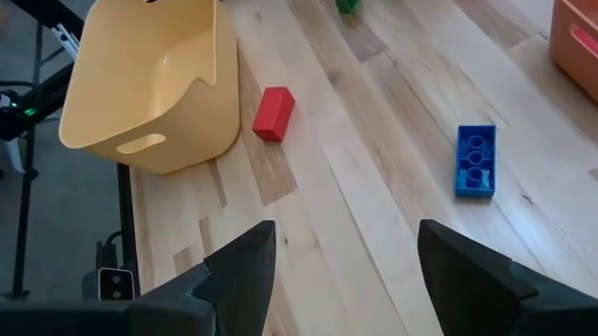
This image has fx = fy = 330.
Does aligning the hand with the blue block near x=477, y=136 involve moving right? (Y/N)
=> Y
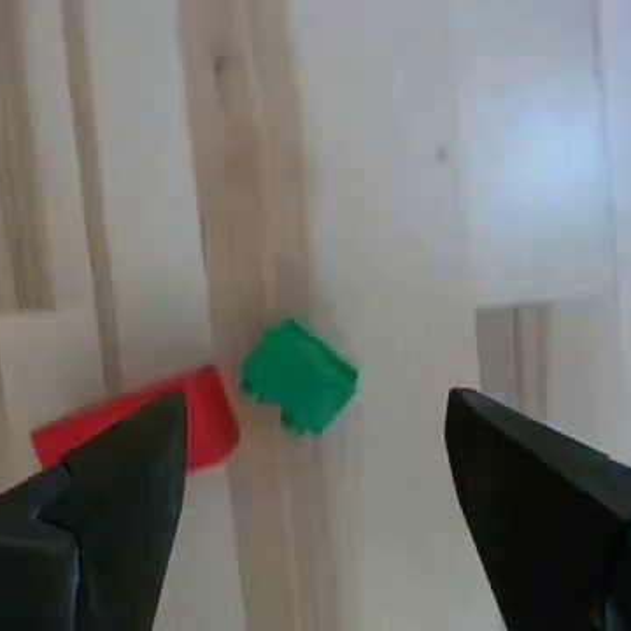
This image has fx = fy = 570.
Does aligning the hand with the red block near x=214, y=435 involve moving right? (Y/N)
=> N
